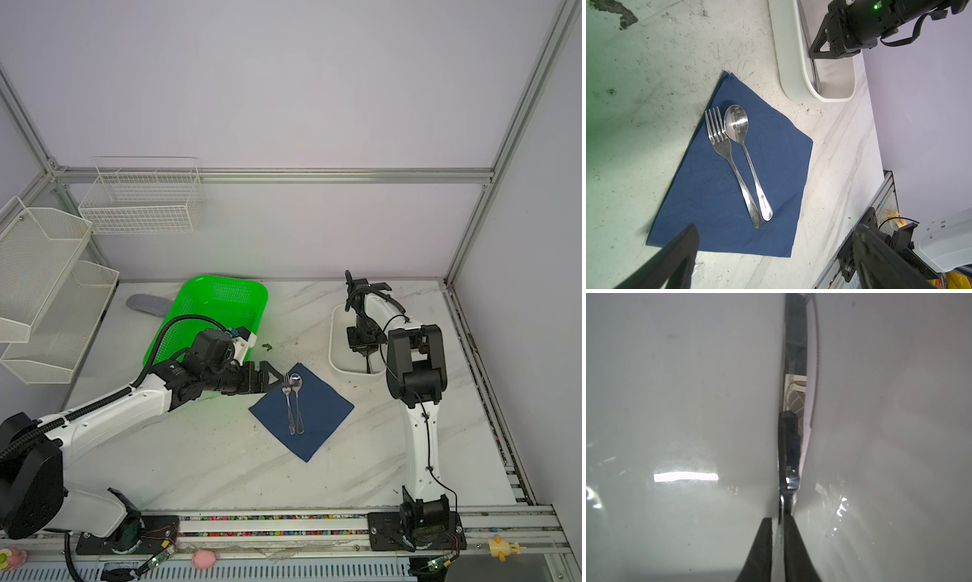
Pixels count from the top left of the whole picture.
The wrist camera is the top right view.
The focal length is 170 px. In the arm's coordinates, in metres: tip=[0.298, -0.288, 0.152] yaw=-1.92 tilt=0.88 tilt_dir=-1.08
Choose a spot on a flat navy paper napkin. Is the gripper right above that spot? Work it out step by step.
Flat navy paper napkin: pixel (705, 194)
Spot straight below the gripper: (706, 200)
Offset right in the picture ≈ -0.001 m
Offset up in the picture ≈ 0.007 m
Picture right, in the arm's axes = (cos(yaw), sin(yaw)) = (cos(-1.92), sin(-1.92)) = (-0.342, -0.940)
Picture up, in the arm's axes = (-sin(yaw), cos(yaw)) = (0.940, -0.342)
Move = offset right × picture right + offset up × picture up = -0.001 × (-0.342, -0.940) + 0.007 × (0.940, -0.342) = (0.007, -0.001) m
Goal = tip + move = (0.298, -0.288) + (0.007, -0.001) = (0.305, -0.289) m
Distance to move = √(0.007² + (-0.001)²) = 0.007 m
Lined up (within 0.02 m)? 0.007 < 0.02, so yes
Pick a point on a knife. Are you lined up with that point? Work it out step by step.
Knife: pixel (817, 79)
Spot straight below the gripper: (706, 200)
Offset right in the picture ≈ 0.213 m
Offset up in the picture ≈ 0.209 m
Picture right, in the arm's axes = (cos(yaw), sin(yaw)) = (cos(-1.92), sin(-1.92)) = (-0.342, -0.940)
Picture up, in the arm's axes = (-sin(yaw), cos(yaw)) = (0.940, -0.342)
Move = offset right × picture right + offset up × picture up = 0.213 × (-0.342, -0.940) + 0.209 × (0.940, -0.342) = (0.124, -0.272) m
Goal = tip + move = (0.298, -0.288) + (0.124, -0.272) = (0.422, -0.560) m
Distance to move = √(0.124² + (-0.272)²) = 0.299 m
Lined up (within 0.02 m)? 0.299 ≥ 0.02, so no
